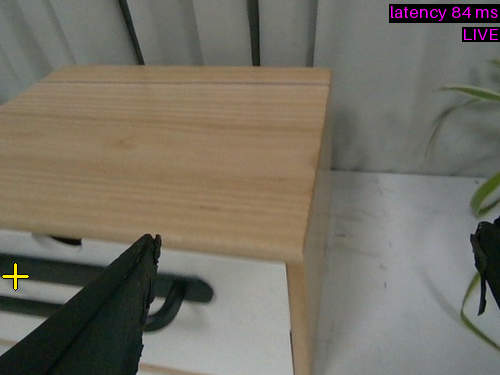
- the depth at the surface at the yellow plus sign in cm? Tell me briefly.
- Roughly 29.0cm from the viewpoint.
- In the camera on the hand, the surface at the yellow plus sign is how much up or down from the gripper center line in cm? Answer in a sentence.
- Offset is 15.9cm down.
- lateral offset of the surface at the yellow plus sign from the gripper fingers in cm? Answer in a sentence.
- It's 20.0cm left.
